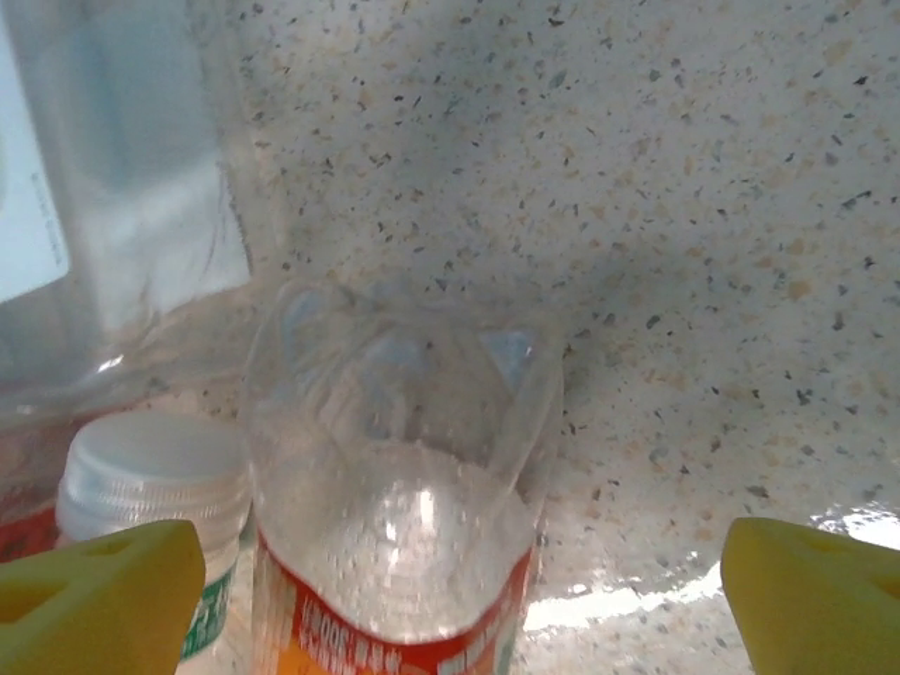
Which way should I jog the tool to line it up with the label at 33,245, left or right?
left
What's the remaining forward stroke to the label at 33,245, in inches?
approx. 1.3 inches
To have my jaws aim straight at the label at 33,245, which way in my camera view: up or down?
up
